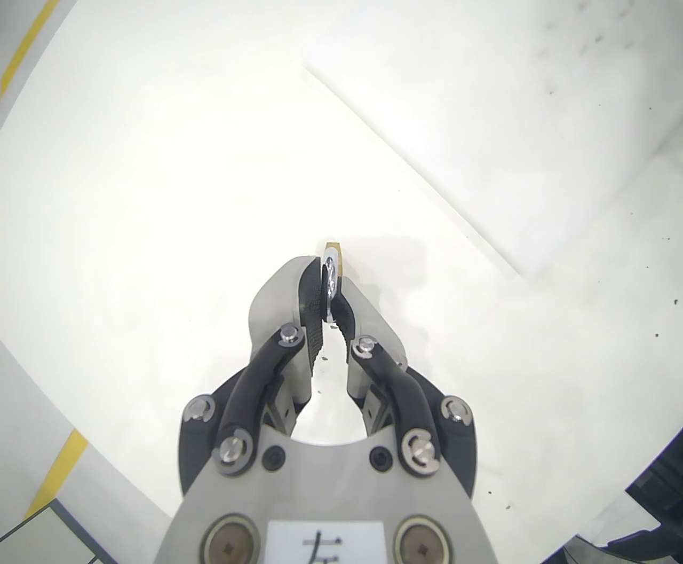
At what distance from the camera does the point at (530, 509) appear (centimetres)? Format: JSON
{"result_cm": 17.5}

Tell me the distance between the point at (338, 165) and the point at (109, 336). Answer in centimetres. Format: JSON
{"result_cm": 21.7}

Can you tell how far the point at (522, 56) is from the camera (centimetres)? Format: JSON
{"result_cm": 14.5}

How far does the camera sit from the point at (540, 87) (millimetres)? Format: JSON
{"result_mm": 146}

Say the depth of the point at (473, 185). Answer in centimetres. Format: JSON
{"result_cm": 15.7}

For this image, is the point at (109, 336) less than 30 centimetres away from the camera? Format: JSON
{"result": true}

